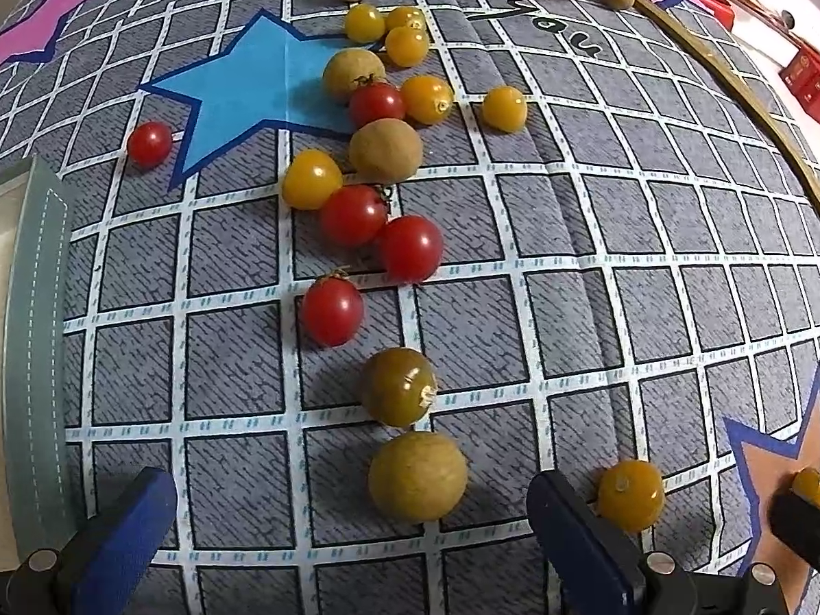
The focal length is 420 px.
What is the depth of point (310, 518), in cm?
12.4
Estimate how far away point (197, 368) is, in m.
0.137
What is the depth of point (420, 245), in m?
0.126
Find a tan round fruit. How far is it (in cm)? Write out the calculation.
Location: (416, 475)
Endpoints: (368, 477), (467, 477)
Apparent size = 467 − 368 = 99 px
Physical size ≈ 2.7 cm
Distance = focal length × physical size / apparent size = 420 × 2.7 / 99 = 11.5 cm
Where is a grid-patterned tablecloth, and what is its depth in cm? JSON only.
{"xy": [653, 306], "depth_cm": 13.4}
